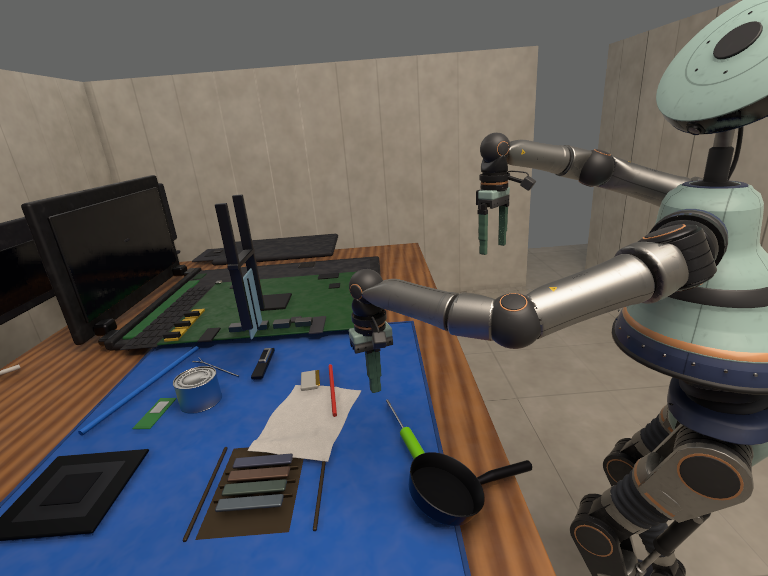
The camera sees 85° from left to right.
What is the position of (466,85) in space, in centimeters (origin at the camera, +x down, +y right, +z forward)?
(-152.8, 62.2, 313.6)

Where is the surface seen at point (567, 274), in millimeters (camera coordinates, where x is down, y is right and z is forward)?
(-128, 1737, 3936)

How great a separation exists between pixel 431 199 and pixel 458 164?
34.6 centimetres

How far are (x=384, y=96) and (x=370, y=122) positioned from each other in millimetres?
212

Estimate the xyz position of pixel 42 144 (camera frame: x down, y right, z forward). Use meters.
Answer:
(-0.907, -2.159, 2.628)

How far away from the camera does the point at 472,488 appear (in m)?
0.827

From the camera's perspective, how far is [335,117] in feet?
10.458

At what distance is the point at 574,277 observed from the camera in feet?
2.137

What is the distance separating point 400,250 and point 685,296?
1.778m

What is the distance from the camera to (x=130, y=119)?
3147 millimetres

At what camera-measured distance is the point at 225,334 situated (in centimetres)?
149.9

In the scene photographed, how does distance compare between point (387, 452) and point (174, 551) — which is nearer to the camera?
point (174, 551)

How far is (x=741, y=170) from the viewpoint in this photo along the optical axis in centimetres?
218.0

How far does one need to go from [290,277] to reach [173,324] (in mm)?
586

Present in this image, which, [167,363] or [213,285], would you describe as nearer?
[167,363]

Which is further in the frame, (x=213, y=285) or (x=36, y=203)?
(x=213, y=285)

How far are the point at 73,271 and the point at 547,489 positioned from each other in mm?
2002

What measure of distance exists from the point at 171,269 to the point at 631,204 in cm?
318.5

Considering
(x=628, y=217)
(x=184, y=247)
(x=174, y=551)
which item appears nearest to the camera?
(x=174, y=551)

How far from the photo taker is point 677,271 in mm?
633

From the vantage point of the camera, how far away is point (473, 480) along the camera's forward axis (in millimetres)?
831

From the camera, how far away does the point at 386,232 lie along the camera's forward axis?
138.79 inches

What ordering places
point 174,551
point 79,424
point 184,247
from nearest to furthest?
point 174,551 < point 79,424 < point 184,247
